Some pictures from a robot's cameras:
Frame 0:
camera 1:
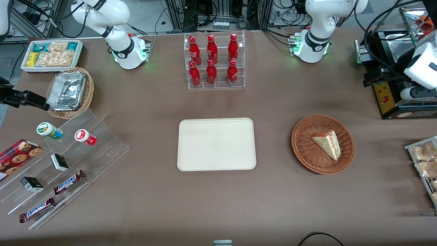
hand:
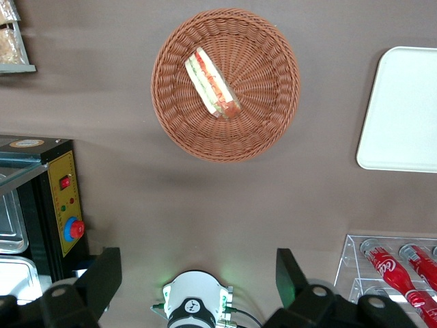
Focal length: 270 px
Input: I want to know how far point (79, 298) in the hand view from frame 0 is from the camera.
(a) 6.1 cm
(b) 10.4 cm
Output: (b)
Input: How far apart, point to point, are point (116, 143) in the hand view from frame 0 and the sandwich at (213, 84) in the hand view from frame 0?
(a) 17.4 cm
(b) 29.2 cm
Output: (b)
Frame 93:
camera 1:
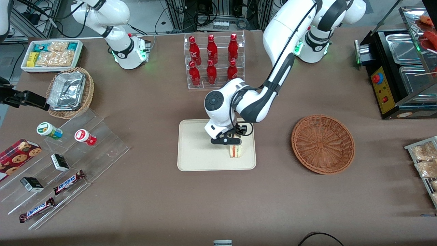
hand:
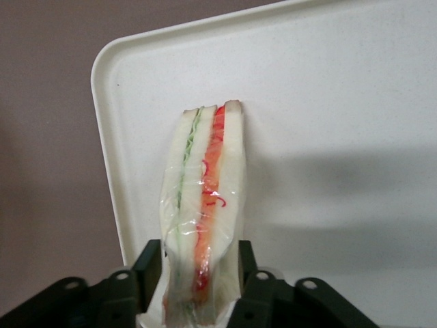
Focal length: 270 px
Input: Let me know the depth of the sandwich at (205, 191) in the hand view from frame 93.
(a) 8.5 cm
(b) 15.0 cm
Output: (b)
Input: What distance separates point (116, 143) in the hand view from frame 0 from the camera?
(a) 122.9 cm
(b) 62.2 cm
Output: (b)
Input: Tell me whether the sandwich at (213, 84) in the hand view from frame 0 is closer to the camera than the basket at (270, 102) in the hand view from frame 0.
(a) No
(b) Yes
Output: (b)
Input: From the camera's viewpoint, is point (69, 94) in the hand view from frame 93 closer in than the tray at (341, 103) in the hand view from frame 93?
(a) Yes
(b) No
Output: (b)
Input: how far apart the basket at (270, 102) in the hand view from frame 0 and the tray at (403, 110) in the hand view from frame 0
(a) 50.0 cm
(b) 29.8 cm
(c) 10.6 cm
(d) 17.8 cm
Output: (b)
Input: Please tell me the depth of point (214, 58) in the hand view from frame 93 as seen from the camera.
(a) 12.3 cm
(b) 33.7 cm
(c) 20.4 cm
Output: (c)
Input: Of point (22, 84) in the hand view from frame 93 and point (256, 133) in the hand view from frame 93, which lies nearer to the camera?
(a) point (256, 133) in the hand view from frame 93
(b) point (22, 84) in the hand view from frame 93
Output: (a)
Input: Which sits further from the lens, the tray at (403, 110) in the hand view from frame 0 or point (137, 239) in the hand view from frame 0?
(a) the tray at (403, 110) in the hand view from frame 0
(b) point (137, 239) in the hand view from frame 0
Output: (b)
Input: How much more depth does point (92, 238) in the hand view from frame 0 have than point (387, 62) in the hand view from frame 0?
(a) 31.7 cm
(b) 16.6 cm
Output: (b)
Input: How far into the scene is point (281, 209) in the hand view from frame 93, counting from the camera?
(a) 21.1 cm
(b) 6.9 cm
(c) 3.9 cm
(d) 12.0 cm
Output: (a)
